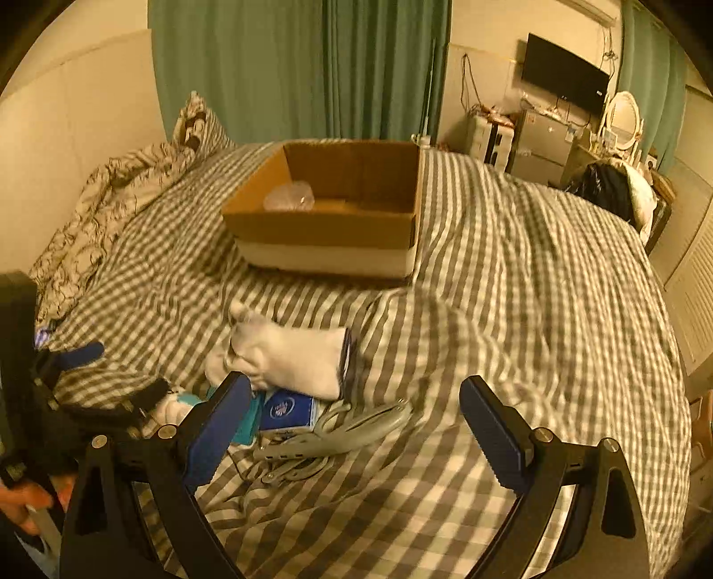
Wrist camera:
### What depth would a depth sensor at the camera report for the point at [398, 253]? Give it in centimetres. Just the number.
28.3

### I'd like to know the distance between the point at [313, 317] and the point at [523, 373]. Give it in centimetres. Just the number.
23.8

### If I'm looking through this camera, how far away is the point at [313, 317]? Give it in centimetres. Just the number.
29.8

